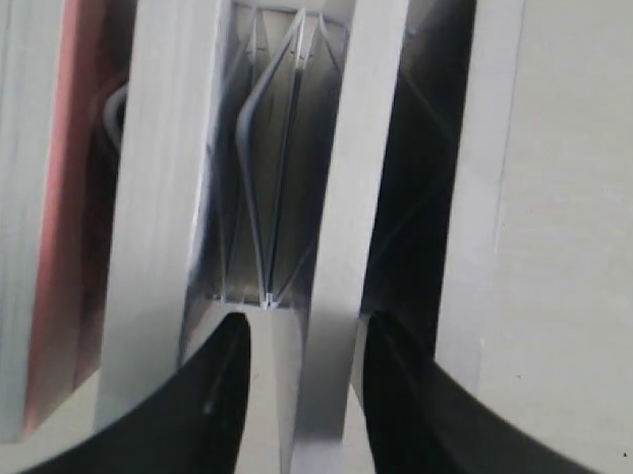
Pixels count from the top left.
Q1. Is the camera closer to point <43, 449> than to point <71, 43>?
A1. No.

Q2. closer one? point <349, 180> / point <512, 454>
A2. Point <512, 454>.

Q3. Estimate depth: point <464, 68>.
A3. 11.0 cm.

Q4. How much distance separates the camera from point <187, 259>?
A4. 11.0 cm.

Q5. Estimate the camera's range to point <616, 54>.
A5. 31.3 cm.

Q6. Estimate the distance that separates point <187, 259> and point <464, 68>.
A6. 7.4 cm.

